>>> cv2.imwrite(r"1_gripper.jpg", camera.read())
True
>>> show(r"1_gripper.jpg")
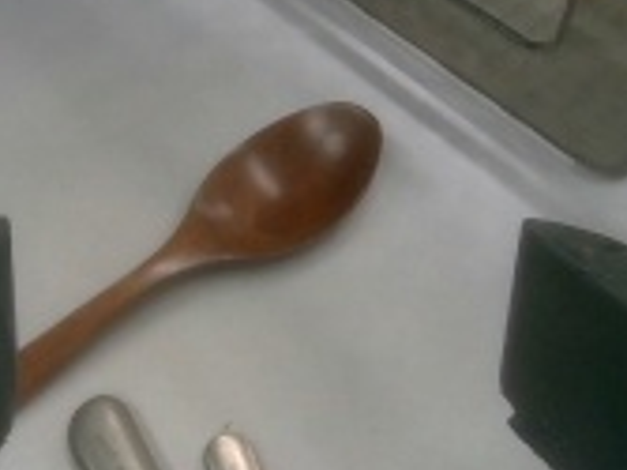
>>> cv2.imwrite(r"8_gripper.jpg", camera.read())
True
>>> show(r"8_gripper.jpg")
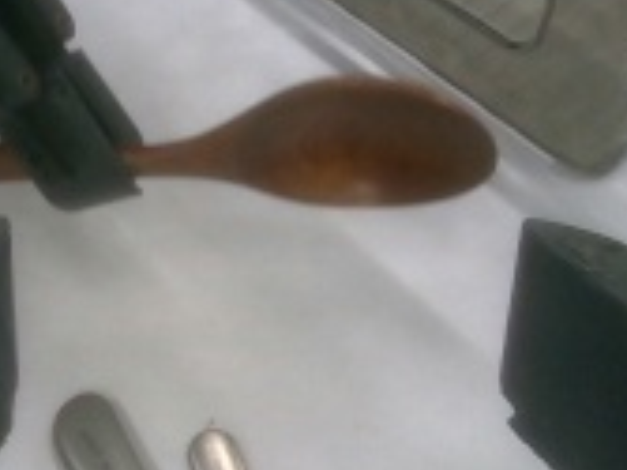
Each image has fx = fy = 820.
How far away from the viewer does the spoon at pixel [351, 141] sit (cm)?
20.9 cm
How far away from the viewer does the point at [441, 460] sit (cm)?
21.8 cm
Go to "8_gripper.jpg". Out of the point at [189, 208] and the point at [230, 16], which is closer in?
the point at [189, 208]
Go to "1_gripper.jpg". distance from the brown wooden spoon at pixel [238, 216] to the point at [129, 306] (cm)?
4.1 cm
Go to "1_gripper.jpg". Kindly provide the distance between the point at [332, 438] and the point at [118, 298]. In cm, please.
6.9 cm
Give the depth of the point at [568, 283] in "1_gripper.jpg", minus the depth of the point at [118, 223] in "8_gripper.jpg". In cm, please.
-15.9 cm
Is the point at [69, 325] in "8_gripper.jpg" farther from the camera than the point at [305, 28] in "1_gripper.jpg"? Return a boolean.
false
